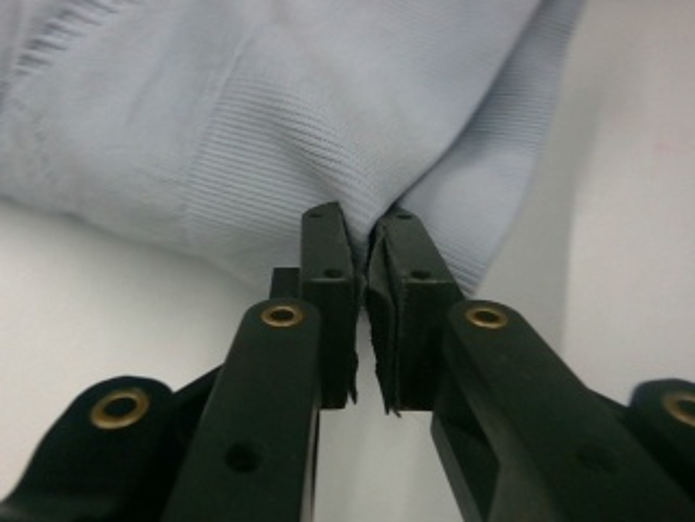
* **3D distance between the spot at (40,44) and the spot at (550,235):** 18.4cm
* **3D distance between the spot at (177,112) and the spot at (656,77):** 17.5cm
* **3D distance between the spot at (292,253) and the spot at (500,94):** 7.5cm
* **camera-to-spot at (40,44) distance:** 15.3cm
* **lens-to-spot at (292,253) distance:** 12.1cm
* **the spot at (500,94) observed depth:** 13.6cm
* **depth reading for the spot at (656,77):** 18.3cm
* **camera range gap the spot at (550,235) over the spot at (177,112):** 2.9cm
